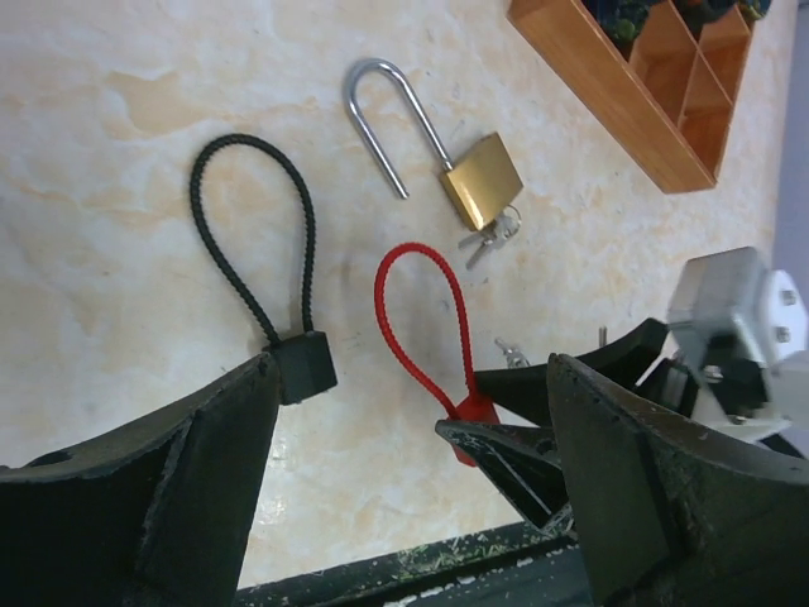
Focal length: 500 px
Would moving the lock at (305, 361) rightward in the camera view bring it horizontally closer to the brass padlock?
yes
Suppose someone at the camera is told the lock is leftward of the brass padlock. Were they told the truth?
yes
